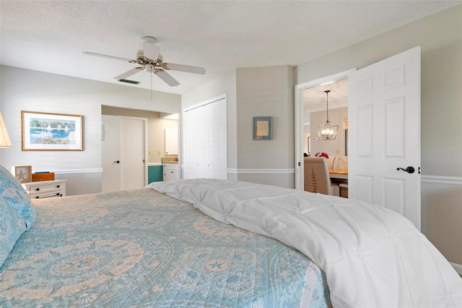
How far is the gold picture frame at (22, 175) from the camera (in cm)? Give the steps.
Edges: (12, 173), (32, 173)
Real size: about 27.4 cm
Size in pixels = 32 - 12 = 20 px
Focal length: about 230 px
Distance = focal length * real size / size in pixels = 230 * 27.4 / 20 = 315.1 cm
